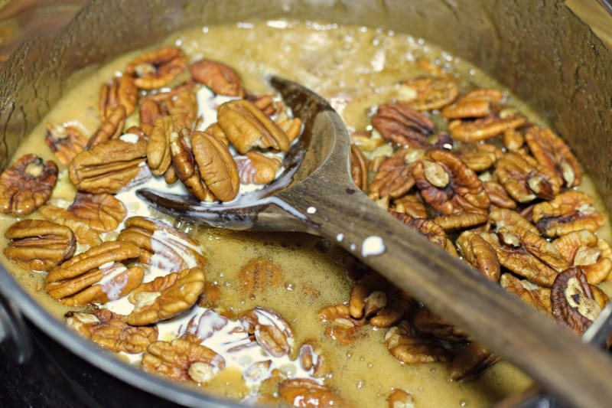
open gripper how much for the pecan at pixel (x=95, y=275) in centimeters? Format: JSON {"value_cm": 1.7}
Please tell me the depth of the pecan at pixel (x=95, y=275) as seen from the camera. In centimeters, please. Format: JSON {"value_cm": 33.5}
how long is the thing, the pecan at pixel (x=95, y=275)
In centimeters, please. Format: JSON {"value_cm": 3.2}
